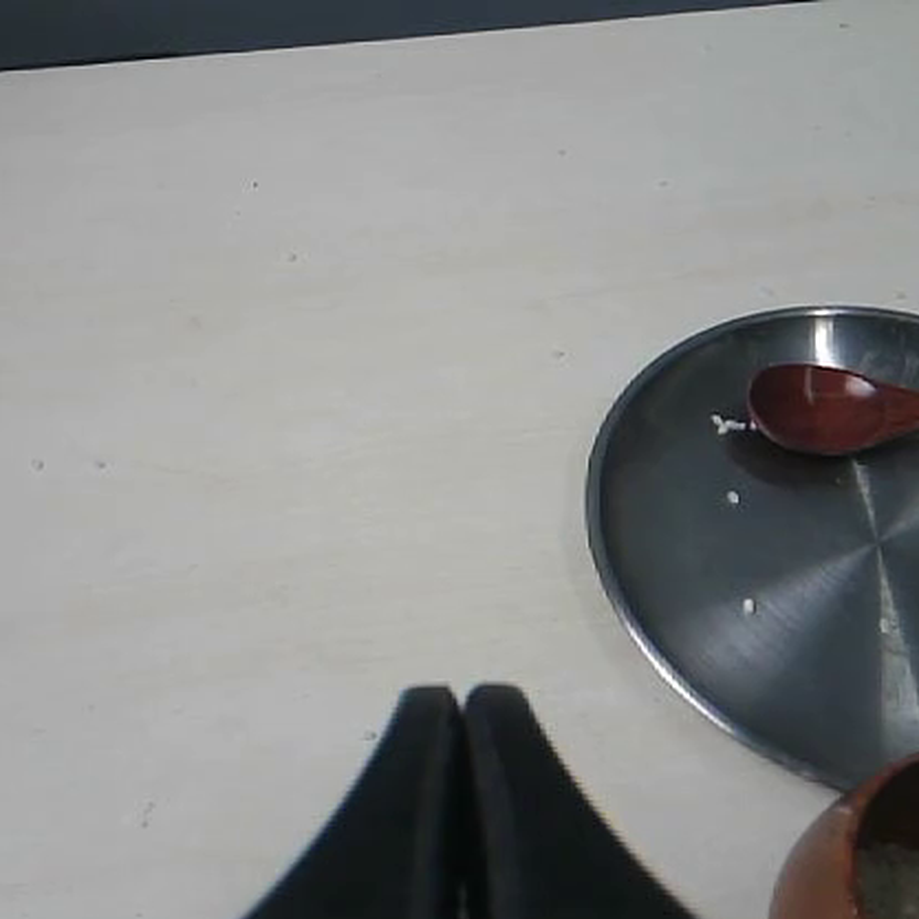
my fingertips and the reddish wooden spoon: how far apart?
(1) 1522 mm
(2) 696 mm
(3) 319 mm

(3)

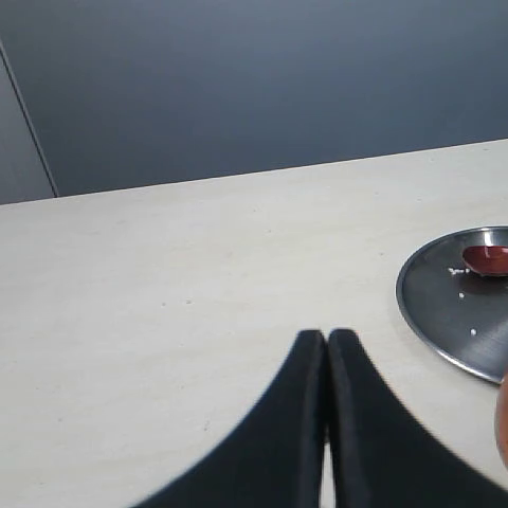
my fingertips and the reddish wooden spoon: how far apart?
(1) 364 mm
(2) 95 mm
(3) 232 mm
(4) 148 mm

(1)

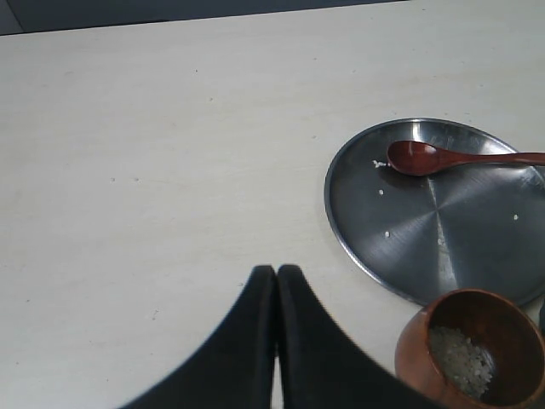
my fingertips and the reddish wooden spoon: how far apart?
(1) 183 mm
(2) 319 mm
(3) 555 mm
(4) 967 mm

(2)

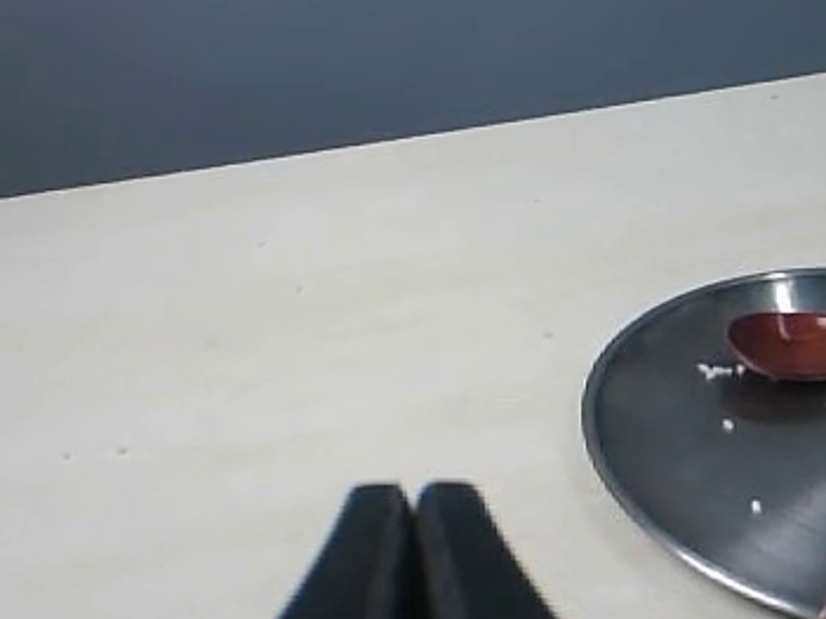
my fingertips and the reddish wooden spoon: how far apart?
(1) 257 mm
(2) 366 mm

(2)

